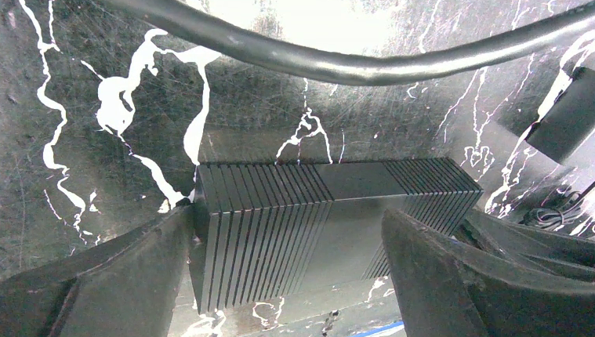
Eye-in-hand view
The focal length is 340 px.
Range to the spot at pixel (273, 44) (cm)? 6.5
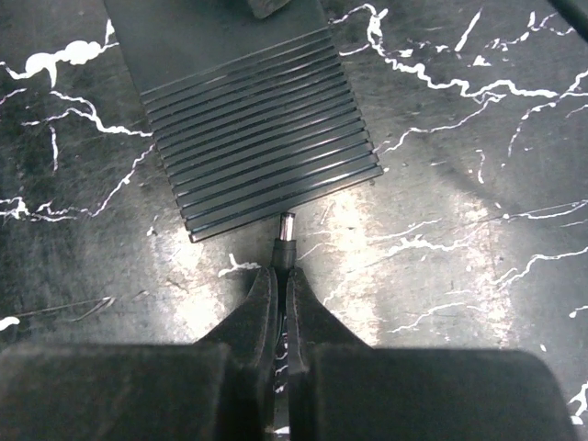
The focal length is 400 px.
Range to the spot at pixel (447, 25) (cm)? 15.5
